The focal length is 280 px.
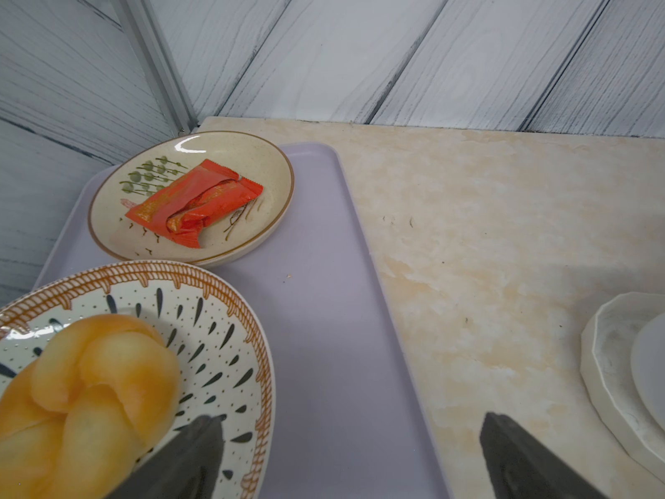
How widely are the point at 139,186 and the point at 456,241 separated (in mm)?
324

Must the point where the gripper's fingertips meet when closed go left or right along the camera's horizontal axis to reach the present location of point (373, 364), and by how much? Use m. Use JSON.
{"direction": "right", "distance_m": 0.025}

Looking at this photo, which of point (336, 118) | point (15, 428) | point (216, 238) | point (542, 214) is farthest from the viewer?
point (336, 118)

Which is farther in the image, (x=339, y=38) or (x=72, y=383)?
(x=339, y=38)

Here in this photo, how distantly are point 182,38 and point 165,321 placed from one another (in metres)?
0.353

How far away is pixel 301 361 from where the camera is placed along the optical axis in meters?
0.194

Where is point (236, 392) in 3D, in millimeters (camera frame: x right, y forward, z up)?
(-59, 170, -83)

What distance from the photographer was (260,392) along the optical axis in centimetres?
15.5

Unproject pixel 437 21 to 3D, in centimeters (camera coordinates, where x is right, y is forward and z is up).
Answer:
(12.5, 34.1, 25.2)

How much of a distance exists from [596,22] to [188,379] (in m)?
0.530

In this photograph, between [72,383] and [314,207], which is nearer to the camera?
[72,383]

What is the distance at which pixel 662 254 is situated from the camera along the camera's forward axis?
0.255 metres

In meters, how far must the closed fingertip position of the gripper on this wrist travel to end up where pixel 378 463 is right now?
0.091

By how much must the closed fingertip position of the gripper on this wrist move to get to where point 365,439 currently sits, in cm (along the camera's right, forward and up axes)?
(1.6, 7.1, -5.3)

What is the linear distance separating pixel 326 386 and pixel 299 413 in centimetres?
2.3

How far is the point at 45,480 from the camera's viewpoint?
0.438 ft

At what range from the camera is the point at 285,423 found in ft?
0.557

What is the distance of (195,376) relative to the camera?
18.3cm

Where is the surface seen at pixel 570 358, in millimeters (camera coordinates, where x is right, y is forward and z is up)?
(176, 195, -75)

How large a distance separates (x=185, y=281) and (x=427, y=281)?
0.192 m

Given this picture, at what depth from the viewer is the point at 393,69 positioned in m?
0.374

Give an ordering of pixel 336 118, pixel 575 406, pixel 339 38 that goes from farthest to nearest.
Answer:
1. pixel 336 118
2. pixel 339 38
3. pixel 575 406

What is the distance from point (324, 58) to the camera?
37.6 cm

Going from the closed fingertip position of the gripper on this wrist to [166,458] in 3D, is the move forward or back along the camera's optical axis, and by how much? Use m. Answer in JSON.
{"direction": "back", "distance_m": 0.023}

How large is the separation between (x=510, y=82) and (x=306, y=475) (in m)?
0.459

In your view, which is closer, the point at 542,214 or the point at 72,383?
the point at 72,383

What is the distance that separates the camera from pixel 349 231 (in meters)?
0.273
